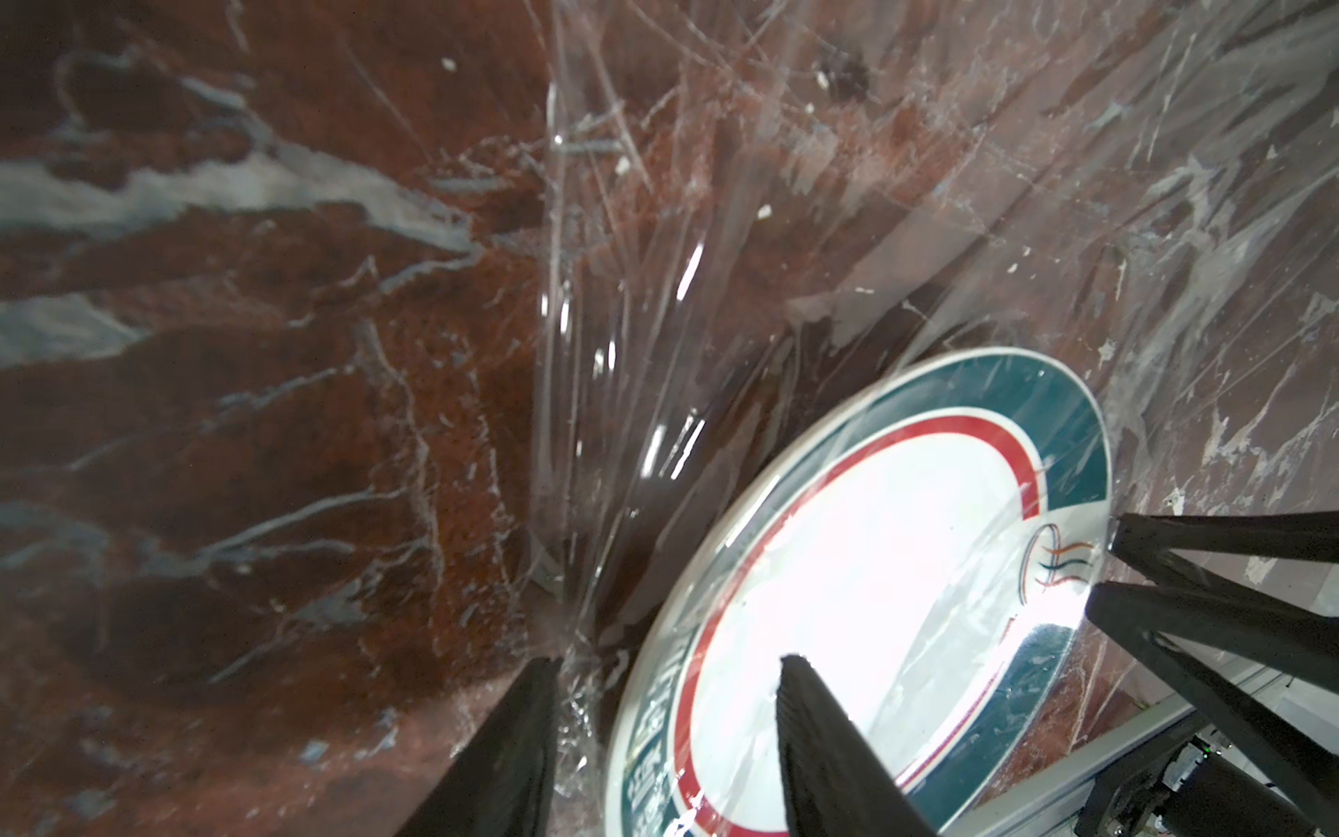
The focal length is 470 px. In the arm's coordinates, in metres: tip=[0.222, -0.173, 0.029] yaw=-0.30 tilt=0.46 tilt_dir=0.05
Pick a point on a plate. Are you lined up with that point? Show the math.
Plate: pixel (904, 553)
Going straight down, the gripper lands at: (659, 667)
Error right in the image ~ 0.081 m
Error up in the image ~ -0.001 m
Image right, in the arm's axes = (cos(yaw), sin(yaw)) = (cos(-0.30), sin(-0.30)) = (0.955, -0.296)
Image up, in the arm's axes = (-sin(yaw), cos(yaw)) = (0.296, 0.955)
Move = error right * image right + error up * image up = 0.081 * (0.955, -0.296) + (-0.001) * (0.296, 0.955) = (0.077, -0.025) m
Target = tip + move = (0.222, -0.173) + (0.077, -0.025) = (0.299, -0.198) m
Distance to move = sqrt(0.077**2 + (-0.025)**2) = 0.081 m
Lined up (within 0.02 m)? 0.081 >= 0.02, so no
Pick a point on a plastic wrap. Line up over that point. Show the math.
Plastic wrap: pixel (848, 190)
Going straight down, the gripper lands at: (659, 667)
Error right in the image ~ 0.051 m
Error up in the image ~ 0.089 m
Image right, in the arm's axes = (cos(yaw), sin(yaw)) = (cos(-0.30), sin(-0.30)) = (0.955, -0.296)
Image up, in the arm's axes = (-sin(yaw), cos(yaw)) = (0.296, 0.955)
Move = error right * image right + error up * image up = 0.051 * (0.955, -0.296) + 0.089 * (0.296, 0.955) = (0.075, 0.070) m
Target = tip + move = (0.222, -0.173) + (0.075, 0.070) = (0.297, -0.103) m
Distance to move = sqrt(0.075**2 + 0.070**2) = 0.103 m
Lined up to begin with (within 0.02 m)? 0.103 >= 0.02, so no
